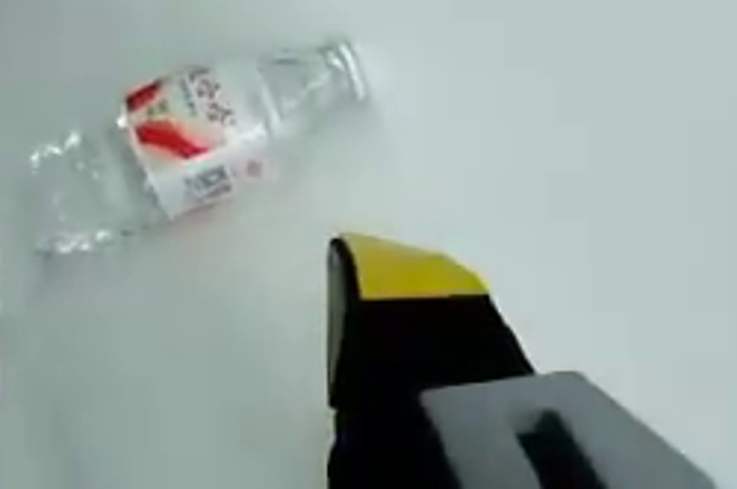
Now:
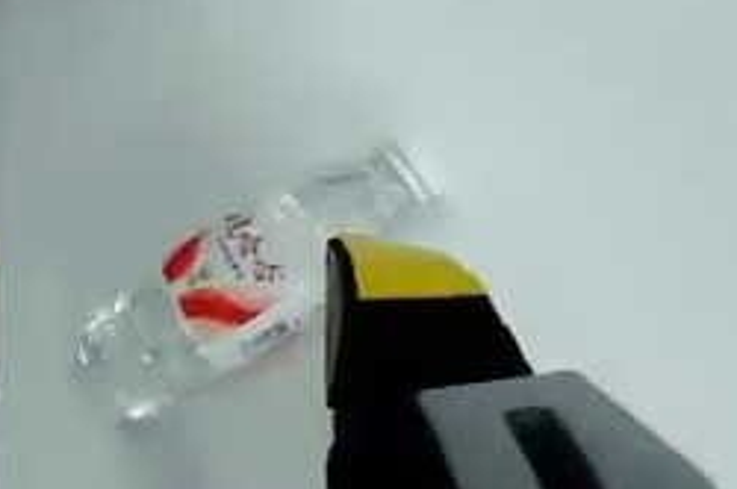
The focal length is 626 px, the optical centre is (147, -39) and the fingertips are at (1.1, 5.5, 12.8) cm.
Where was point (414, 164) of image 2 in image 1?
[360, 60]
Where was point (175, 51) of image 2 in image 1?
out of view
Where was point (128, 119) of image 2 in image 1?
out of view
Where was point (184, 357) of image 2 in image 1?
[129, 192]
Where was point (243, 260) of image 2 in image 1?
[199, 100]
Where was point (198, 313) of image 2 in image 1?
[151, 141]
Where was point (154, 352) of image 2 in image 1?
[105, 176]
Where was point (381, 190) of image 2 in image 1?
[324, 72]
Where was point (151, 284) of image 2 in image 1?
[107, 125]
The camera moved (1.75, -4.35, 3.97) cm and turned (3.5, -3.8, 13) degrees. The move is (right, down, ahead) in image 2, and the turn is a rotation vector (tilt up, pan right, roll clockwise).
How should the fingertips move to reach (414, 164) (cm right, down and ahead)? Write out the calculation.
In image 1: (360, 60)
Lens distortion: too large to triangulate
Depth by eye: about 24.8 cm
Right of the camera: about 11.8 cm
Down from the camera: about 9.0 cm
From the fingertips = (right, down, depth) - fingertips = (11.8, 9.0, 24.8) - (1.1, 5.5, 12.8) = (10.7, 3.5, 12.0) cm
Would the fingertips close on that exact spot? no
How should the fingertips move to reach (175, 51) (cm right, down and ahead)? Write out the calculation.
In image 1: out of view, so can't triangulate
Depth by eye: about 35.2 cm
Right of the camera = (x - centre x) * depth / focal length = (175 - 147) * 35.2 / 626 = 1.6 cm
Down from the camera = (y - centre y) * depth / focal length = (51 - (-39)) * 35.2 / 626 = 5.1 cm
From the fingertips = (right, down, depth) - fingertips = (1.6, 5.1, 35.2) - (1.1, 5.5, 12.8) = (0.5, -0.4, 22.4) cm
Would the fingertips close on that exact spot? no
